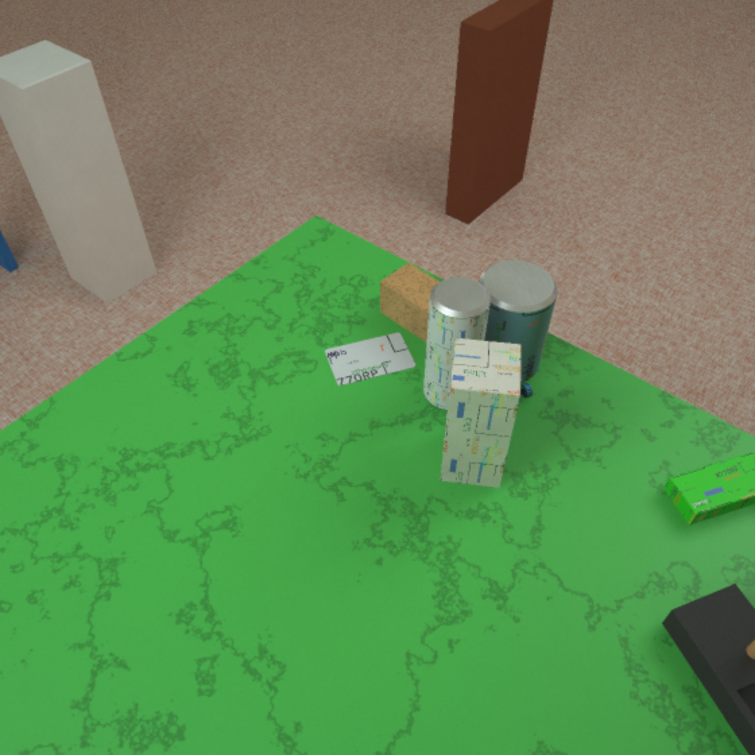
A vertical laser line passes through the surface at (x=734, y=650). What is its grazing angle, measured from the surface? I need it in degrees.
90°

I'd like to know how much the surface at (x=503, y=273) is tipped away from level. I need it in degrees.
0°

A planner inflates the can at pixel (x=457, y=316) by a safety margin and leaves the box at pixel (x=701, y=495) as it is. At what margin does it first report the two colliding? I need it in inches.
7.6in

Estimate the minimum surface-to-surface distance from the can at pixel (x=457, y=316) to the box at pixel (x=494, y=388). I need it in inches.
1.0in

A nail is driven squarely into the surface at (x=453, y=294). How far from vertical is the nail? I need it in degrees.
0°

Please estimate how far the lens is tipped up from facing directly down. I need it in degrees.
42°

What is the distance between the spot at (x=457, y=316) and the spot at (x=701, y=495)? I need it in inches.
10.4in

